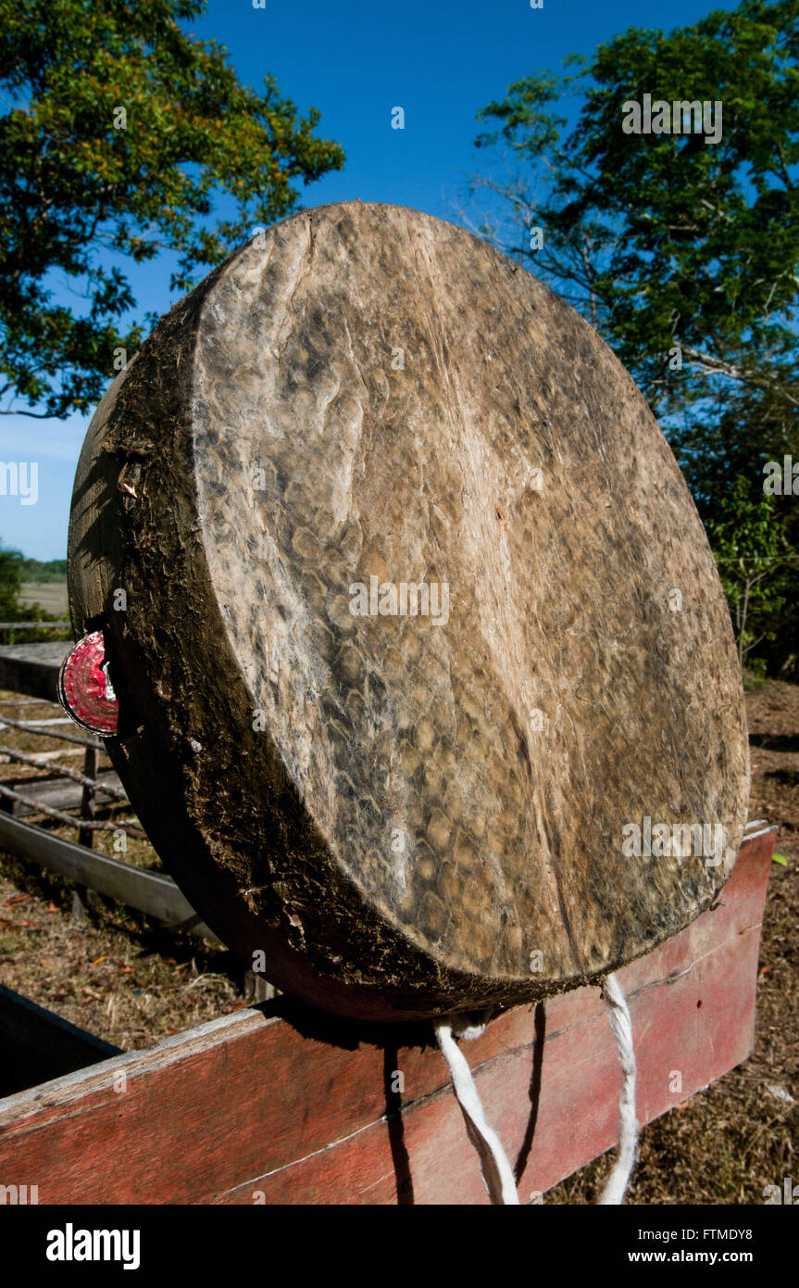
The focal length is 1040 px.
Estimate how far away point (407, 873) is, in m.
0.529
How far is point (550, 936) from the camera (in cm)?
58.4
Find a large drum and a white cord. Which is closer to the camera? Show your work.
Large drum: pixel (411, 627), depth ≈ 58.1 cm
White cord: pixel (627, 1093), depth ≈ 67.6 cm
Compare the depths: 58.1 < 67.6
Closer to the camera: large drum
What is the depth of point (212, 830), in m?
0.523
